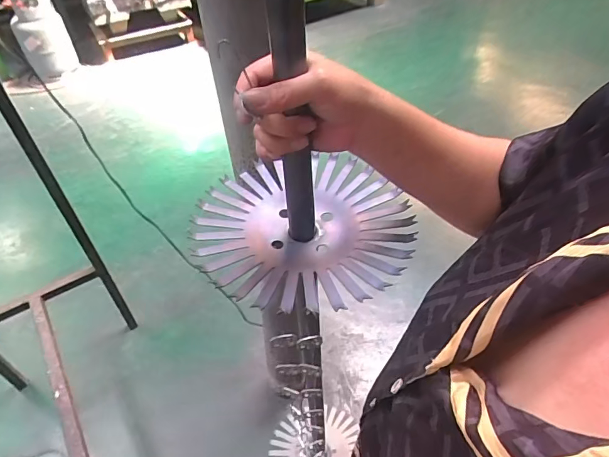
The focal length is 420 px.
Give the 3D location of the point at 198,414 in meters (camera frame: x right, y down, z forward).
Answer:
(-0.331, 0.582, 1.329)

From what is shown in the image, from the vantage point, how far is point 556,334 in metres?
0.232

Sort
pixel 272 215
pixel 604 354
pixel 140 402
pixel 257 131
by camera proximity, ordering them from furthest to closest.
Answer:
pixel 140 402, pixel 272 215, pixel 257 131, pixel 604 354

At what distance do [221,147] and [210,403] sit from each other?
4.375ft

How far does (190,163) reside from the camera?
220.6 centimetres

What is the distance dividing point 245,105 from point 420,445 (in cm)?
24.8

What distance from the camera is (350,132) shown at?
1.081ft

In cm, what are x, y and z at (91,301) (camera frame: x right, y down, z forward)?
(-81.6, 28.0, 162.6)

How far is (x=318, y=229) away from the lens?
0.420 metres

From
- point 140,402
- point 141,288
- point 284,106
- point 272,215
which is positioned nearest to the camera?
point 284,106

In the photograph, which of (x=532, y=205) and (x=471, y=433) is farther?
(x=532, y=205)

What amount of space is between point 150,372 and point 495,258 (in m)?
1.333

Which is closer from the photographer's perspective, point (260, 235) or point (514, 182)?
point (514, 182)

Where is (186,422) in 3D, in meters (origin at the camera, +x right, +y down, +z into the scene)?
(-0.359, 0.593, 1.296)

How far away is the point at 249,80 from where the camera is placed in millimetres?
290

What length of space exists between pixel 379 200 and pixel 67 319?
153.9 centimetres

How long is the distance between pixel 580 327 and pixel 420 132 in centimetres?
19.2

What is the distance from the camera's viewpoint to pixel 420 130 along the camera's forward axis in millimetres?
352

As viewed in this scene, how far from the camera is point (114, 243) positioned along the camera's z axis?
5.909 feet

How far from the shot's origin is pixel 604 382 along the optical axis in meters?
0.194

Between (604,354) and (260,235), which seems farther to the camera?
(260,235)

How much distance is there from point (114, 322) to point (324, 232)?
143.1cm

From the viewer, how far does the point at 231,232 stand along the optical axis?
40.5 centimetres
